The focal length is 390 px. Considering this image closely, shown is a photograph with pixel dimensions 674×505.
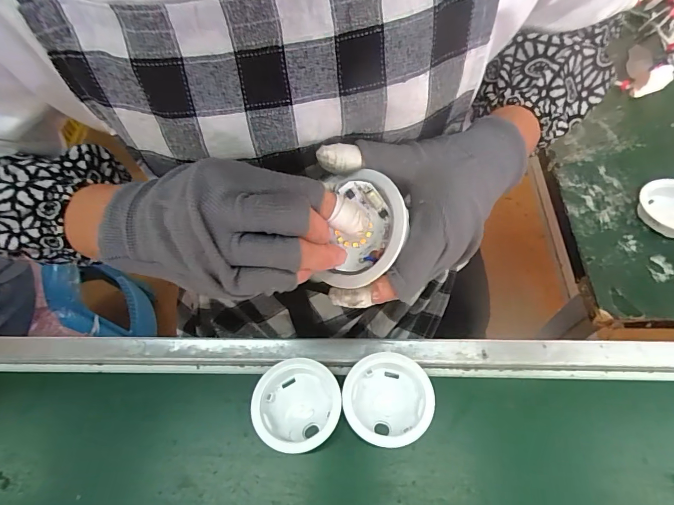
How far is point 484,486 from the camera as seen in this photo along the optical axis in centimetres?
30.3

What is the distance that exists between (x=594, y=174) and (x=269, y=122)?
44.2 cm

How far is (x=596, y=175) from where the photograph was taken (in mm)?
481

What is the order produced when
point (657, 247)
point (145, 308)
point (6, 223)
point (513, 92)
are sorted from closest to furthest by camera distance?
point (6, 223) < point (513, 92) < point (657, 247) < point (145, 308)

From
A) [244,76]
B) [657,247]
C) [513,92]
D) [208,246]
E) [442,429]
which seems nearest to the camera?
[208,246]

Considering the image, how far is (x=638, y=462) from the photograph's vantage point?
0.309 metres

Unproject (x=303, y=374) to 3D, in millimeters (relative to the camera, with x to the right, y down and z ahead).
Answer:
(-30, 109, 348)

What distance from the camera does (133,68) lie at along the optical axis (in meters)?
0.202

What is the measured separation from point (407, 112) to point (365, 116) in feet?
0.083

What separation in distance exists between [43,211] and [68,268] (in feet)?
2.364

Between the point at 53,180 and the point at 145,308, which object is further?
the point at 145,308

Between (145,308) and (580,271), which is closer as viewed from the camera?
(580,271)

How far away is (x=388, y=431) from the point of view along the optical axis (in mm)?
324

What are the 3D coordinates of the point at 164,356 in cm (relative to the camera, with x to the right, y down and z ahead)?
(-16.1, 9.6, 36.4)

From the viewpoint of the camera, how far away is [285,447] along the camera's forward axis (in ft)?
1.009

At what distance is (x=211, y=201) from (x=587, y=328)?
56.7cm

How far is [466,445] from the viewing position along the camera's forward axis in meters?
0.317

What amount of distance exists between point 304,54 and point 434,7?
6.9 centimetres

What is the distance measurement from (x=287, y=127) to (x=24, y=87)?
0.167 m

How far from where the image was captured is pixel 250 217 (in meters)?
0.177

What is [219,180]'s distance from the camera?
18.5cm

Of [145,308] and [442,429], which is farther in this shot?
[145,308]

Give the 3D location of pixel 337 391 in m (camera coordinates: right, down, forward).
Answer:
(0.000, 0.115, 0.322)
